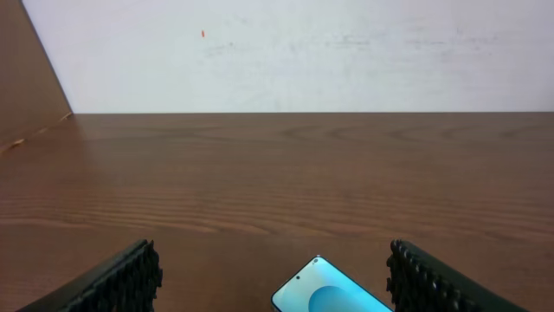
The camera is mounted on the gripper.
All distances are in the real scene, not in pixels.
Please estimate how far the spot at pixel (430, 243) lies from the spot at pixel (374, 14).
Approx. 41 centimetres
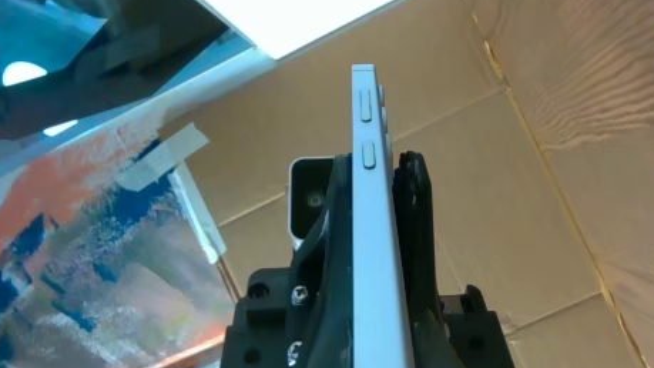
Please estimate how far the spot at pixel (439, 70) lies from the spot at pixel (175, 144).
Approx. 49 centimetres
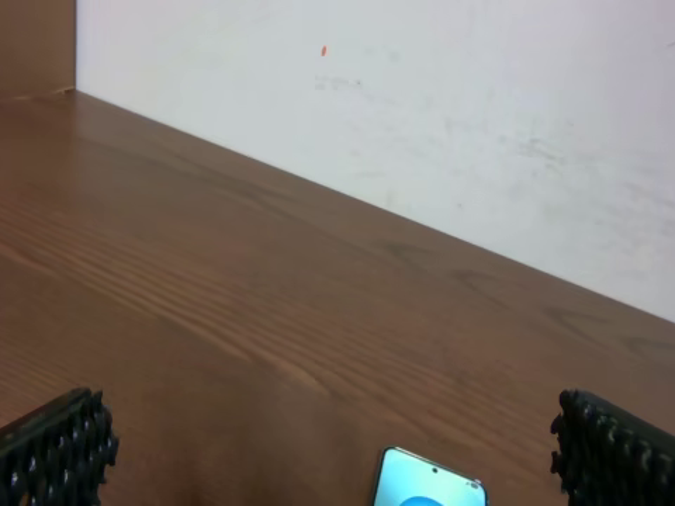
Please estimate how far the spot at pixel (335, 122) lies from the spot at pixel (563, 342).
Approx. 37 centimetres
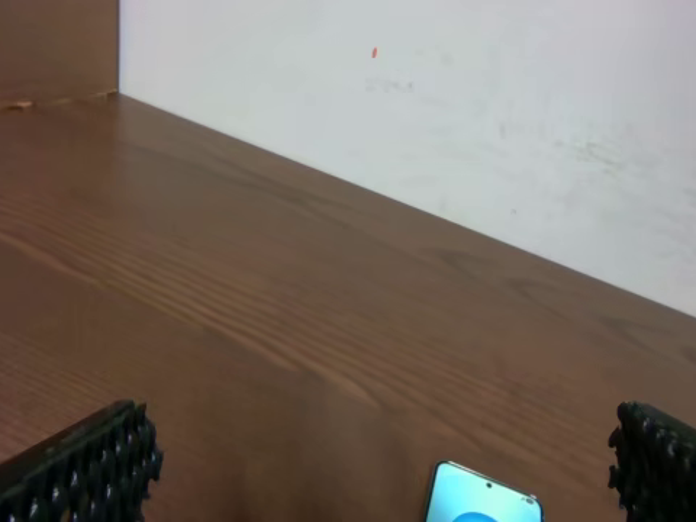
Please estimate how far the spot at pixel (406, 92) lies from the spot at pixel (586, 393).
Approx. 39 centimetres
